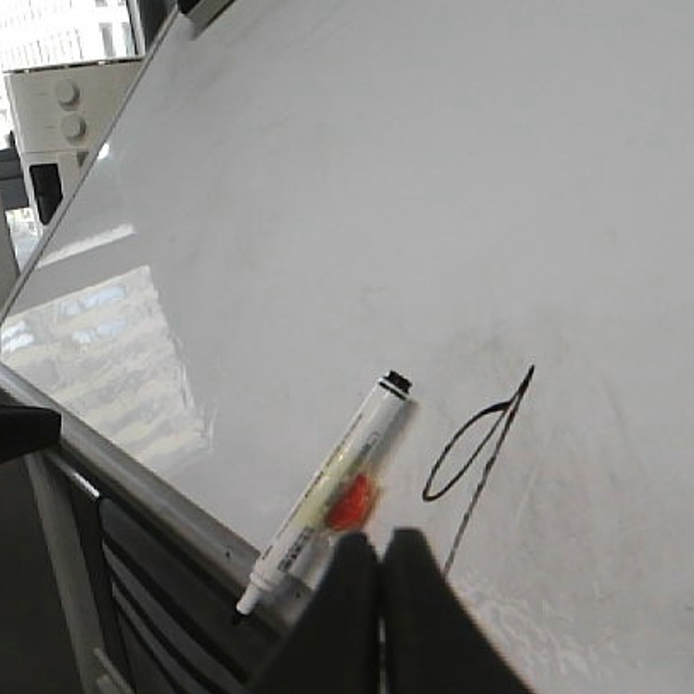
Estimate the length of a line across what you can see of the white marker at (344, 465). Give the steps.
True size ≈ 13.1 cm
Edge pixels: (243, 615), (404, 378)
Size in the image = √((404 − 243)² + (615 − 378)²) = 287 px
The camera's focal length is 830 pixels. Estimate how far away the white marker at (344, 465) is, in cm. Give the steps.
Depth = focal length × true size / size in the image = 830 × 13.1 / 287 = 37.9 cm
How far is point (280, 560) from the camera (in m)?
0.384
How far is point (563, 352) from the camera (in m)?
0.350
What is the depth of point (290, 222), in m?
0.548
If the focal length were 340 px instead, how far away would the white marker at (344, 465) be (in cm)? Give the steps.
Depth = focal length × true size / size in the image = 340 × 13.1 / 287 = 15.5 cm
